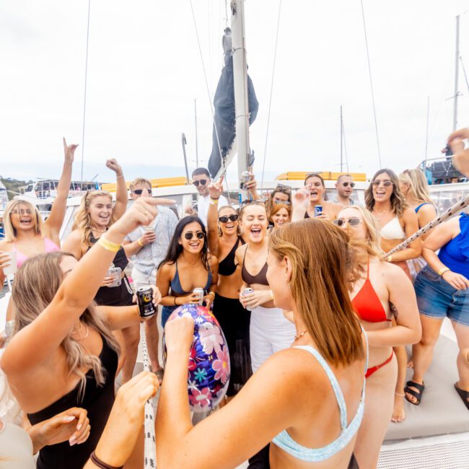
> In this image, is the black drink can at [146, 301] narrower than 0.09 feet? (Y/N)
N
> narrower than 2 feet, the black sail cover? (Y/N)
Y
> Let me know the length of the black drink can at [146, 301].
0.4 feet
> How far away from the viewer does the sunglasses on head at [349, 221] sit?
5.1 feet
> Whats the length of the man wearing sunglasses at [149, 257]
5.4 feet
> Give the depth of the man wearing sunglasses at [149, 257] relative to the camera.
7.8 feet
